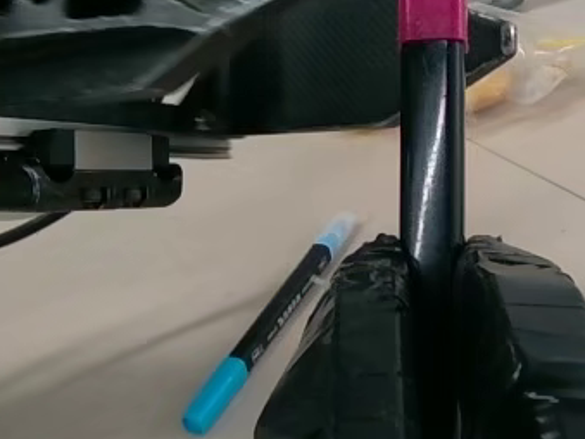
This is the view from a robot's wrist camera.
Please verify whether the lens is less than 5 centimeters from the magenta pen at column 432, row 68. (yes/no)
No.
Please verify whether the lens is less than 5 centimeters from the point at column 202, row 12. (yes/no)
No.
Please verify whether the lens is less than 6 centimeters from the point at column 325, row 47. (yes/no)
No.
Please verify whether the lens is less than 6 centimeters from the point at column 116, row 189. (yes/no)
No.
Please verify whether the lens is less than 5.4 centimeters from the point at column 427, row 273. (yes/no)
No.
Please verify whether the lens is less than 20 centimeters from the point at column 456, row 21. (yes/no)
Yes.
